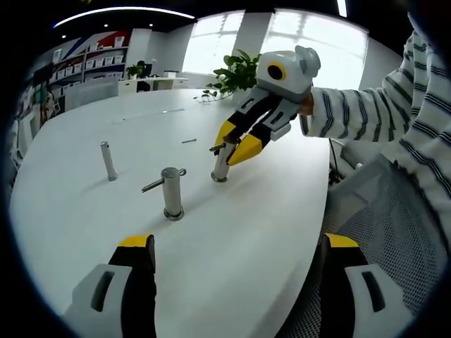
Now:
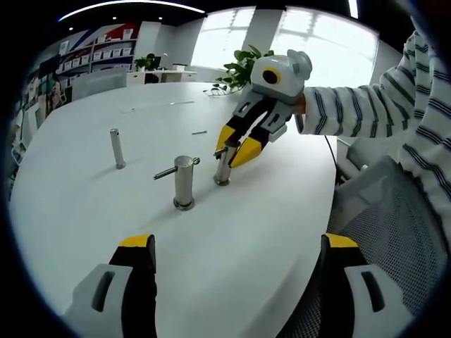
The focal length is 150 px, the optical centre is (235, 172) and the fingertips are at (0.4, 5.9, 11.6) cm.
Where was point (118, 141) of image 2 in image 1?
[109, 153]
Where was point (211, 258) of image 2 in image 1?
[204, 265]
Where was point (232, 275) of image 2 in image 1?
[228, 282]
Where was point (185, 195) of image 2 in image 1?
[175, 205]
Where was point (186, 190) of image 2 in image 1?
[175, 201]
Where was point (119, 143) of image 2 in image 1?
[110, 156]
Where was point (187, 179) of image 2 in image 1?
[175, 190]
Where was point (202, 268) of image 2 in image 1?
[197, 276]
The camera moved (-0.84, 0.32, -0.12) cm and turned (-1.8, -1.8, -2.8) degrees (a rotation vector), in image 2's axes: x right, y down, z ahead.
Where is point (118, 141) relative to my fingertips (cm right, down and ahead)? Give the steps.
Same point in image 1: (109, 153)
Lens distortion: too large to triangulate
Depth by eye ≈ 16.2 cm
Right of the camera ≈ -16.7 cm
Down from the camera ≈ -4.4 cm
Offset = (right, down, depth) − fingertips = (-16.7, -4.4, 16.2) − (0.4, 5.9, 11.6) = (-17.1, -10.3, 4.6) cm
Would closing now pinch that exact spot? no
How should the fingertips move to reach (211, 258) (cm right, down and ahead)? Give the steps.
Same point in image 1: (204, 265)
Lens distortion: too large to triangulate
Depth by eye ≈ 13.2 cm
Right of the camera ≈ -2.5 cm
Down from the camera ≈ 8.7 cm
Offset = (right, down, depth) − fingertips = (-2.5, 8.7, 13.2) − (0.4, 5.9, 11.6) = (-2.9, 2.8, 1.6) cm
Would closing now pinch that exact spot? no
